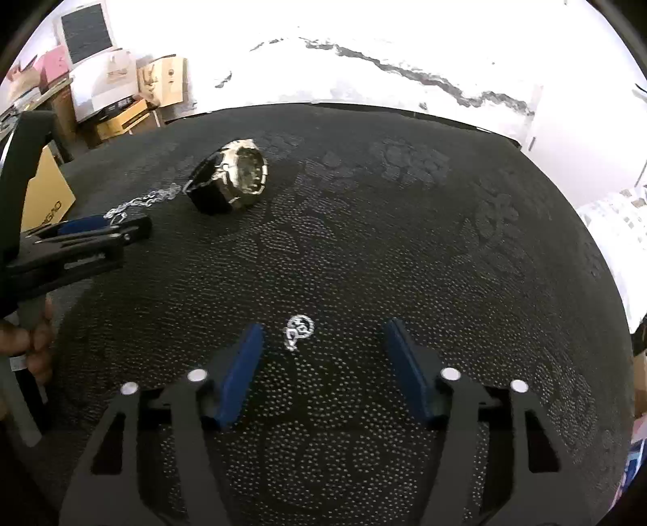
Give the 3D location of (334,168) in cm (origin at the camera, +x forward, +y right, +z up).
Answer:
(21.3, 0.9, 8.6)

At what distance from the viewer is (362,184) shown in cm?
19.9

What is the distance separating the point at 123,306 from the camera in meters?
0.130

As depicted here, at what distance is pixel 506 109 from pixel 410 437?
1826mm

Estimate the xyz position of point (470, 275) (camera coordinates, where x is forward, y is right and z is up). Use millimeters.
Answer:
(146, 98, -7)

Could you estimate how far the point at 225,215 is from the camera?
178 millimetres

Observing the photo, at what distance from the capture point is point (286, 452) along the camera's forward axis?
0.294ft

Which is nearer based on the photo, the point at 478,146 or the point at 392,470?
the point at 392,470

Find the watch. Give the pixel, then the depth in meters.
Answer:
(235,180), 0.156 meters

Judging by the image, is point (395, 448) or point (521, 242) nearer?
point (395, 448)

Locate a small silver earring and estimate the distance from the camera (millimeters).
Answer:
[299, 330], 127 millimeters

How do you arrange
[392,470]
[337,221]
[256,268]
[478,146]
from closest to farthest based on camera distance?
[392,470] < [256,268] < [337,221] < [478,146]

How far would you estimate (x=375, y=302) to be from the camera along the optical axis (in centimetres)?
13.6

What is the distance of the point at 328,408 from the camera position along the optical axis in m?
0.103

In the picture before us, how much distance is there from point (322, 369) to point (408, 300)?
0.062 metres

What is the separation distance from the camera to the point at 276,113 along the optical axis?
307mm

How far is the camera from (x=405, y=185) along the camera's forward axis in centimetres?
20.0

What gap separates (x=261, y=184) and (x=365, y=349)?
142mm

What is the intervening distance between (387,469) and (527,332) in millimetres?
121
